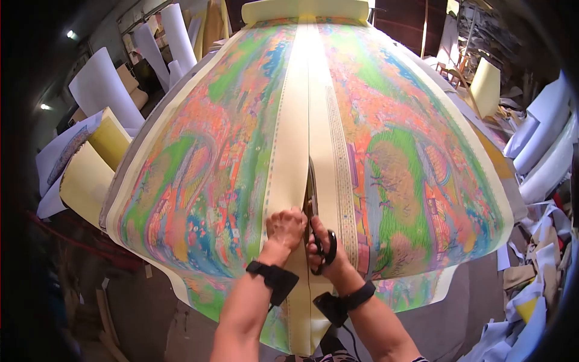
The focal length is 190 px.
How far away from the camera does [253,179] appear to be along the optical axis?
44.4cm

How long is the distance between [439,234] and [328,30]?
1.827m

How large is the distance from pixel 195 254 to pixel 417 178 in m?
0.592

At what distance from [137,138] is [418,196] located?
3.736 ft

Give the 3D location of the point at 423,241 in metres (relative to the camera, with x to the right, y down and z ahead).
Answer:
(0.269, 0.126, 0.343)

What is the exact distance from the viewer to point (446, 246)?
331 mm

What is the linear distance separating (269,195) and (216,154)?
23.7 centimetres

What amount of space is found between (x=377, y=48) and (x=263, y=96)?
107.0cm

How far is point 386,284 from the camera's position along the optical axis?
0.653 metres

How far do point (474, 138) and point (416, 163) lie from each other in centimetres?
44.1

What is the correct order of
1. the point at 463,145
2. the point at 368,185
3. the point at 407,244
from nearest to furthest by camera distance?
the point at 407,244 → the point at 368,185 → the point at 463,145

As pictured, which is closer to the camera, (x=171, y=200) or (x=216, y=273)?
(x=216, y=273)

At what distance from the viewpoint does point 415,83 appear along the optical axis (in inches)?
29.22

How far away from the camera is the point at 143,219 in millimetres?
392

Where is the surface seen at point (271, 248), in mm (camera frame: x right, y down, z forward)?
(-51, 102, 288)

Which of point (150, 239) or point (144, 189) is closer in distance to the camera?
point (150, 239)

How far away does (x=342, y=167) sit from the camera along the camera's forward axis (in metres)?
0.445

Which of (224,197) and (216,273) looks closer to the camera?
(216,273)

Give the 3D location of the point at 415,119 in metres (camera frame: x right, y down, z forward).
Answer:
(0.418, -0.247, 0.574)

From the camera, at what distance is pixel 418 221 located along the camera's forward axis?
0.367 metres

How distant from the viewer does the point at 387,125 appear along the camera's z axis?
0.544 metres

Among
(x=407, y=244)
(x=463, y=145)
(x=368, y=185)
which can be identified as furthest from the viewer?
(x=463, y=145)

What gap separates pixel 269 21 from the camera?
5.036 ft
